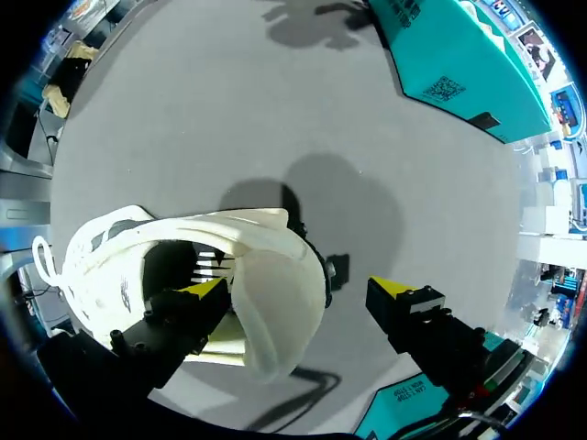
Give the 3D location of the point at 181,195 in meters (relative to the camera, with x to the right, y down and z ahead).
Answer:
(-0.109, -0.015, 0.159)

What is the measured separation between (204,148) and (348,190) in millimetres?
140

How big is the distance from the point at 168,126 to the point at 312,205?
171mm

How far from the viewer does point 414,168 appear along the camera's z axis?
0.579 feet

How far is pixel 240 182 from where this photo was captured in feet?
0.537

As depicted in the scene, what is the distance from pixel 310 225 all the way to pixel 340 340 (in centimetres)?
12.8

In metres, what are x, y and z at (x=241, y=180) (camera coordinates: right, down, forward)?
(-0.049, -0.027, 0.164)

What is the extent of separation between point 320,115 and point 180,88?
0.163 m

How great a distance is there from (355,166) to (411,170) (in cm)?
6.6

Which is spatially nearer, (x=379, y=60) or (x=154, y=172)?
(x=154, y=172)

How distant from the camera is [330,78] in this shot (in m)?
0.171

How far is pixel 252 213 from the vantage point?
0.157m

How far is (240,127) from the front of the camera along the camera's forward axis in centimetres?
16.4

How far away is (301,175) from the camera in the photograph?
0.168m

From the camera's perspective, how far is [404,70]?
0.162 m

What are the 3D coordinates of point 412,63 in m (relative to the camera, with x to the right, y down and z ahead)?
(0.131, -0.169, 0.145)

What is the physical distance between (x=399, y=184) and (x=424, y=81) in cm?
12.4

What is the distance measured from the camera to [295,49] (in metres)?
0.169

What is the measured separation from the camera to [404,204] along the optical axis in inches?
6.89
